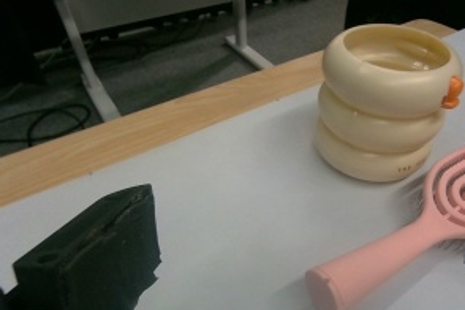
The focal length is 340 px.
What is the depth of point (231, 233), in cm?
25.1
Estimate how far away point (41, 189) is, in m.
0.303
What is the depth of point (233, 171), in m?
0.296
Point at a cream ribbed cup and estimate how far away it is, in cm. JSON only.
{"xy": [386, 98], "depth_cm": 22.9}
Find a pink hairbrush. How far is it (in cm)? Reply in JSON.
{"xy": [427, 220], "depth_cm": 23.2}
